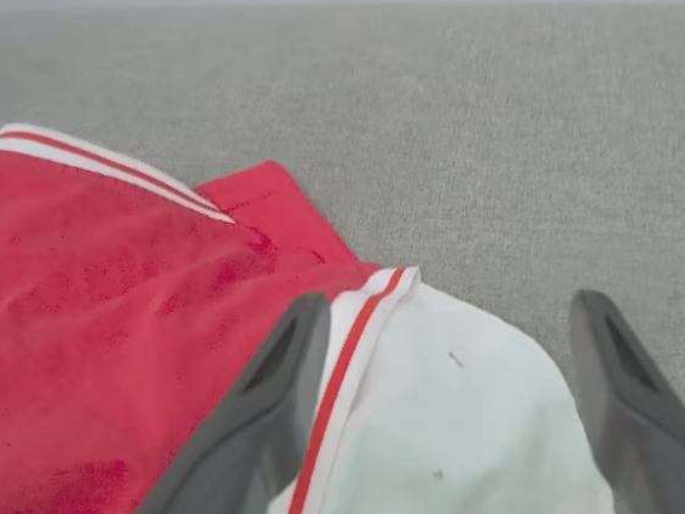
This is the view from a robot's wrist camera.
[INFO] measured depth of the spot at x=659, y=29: 30.9cm
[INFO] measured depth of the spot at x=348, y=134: 29.8cm
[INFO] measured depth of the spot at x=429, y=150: 28.2cm
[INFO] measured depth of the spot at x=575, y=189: 25.1cm
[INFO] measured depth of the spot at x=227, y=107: 33.1cm
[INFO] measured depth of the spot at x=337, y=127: 30.3cm
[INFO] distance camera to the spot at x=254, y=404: 8.4cm
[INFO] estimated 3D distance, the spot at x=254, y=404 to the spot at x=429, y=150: 21.7cm
